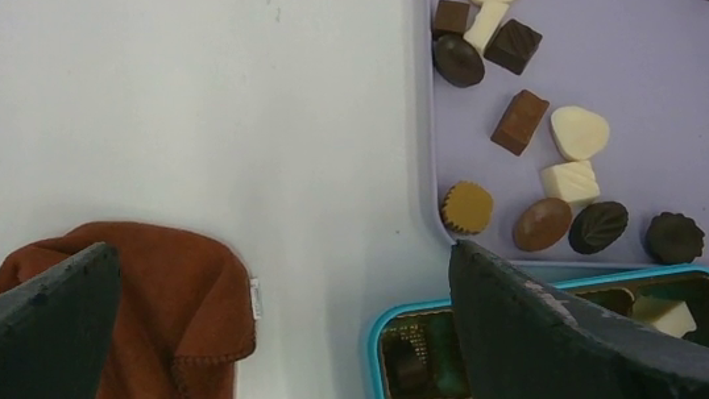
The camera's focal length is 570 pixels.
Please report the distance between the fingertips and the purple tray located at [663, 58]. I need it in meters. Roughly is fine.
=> About 0.34 m straight-line.
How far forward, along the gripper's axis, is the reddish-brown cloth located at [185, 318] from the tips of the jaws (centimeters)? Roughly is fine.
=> The reddish-brown cloth located at [185, 318]: 7 cm.
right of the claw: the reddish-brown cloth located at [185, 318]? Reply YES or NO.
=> NO
